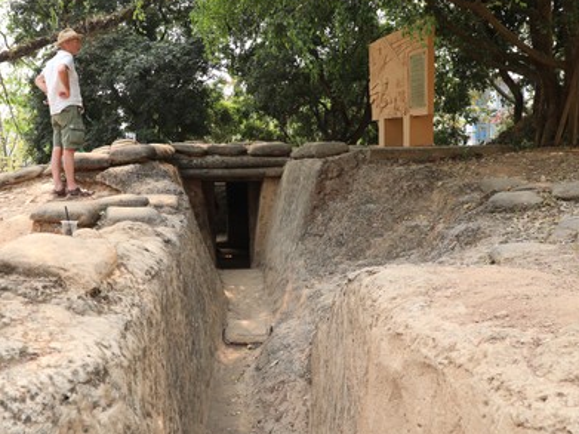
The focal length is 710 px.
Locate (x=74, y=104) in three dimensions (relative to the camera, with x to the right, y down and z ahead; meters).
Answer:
(-1.62, -0.85, 5.25)

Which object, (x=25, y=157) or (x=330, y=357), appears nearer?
(x=330, y=357)

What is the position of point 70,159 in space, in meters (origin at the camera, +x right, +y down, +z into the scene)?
(-1.72, -0.45, 5.45)

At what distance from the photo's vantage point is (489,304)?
2458mm

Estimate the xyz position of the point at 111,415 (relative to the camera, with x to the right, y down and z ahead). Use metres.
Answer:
(-0.50, 0.56, 1.96)

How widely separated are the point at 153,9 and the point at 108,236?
456 inches

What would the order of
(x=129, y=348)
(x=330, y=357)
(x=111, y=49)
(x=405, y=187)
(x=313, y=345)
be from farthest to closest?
(x=111, y=49), (x=405, y=187), (x=313, y=345), (x=330, y=357), (x=129, y=348)

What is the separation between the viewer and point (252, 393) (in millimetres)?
4832

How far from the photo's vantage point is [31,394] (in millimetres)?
1703

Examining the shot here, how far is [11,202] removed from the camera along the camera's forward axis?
6091 mm

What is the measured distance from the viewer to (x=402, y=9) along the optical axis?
6.22 metres

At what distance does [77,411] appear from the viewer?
70.8 inches

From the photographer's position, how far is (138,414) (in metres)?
2.25

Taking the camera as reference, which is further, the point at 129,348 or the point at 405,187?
the point at 405,187

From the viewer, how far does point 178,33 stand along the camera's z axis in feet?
48.2

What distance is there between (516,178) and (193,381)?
3.12 meters

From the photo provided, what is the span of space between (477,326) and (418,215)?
3858mm

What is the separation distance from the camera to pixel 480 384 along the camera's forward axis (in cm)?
191

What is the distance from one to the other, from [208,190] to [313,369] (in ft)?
23.4

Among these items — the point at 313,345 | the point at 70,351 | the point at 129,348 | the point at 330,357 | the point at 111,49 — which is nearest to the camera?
the point at 70,351

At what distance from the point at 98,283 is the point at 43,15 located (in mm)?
12818

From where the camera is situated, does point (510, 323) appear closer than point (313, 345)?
Yes

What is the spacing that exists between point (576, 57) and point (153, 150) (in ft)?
15.1
